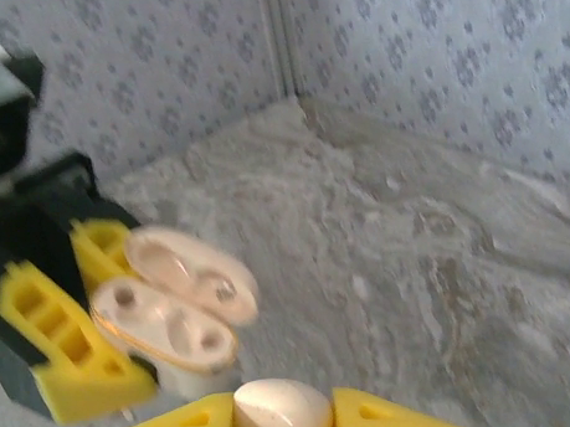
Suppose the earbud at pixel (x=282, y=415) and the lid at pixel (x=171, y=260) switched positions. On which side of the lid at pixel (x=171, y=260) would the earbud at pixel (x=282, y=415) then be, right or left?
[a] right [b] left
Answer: b
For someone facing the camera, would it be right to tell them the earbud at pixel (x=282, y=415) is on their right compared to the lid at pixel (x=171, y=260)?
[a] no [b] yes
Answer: a
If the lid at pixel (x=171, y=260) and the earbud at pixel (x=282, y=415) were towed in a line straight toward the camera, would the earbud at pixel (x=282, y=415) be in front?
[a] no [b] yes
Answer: b
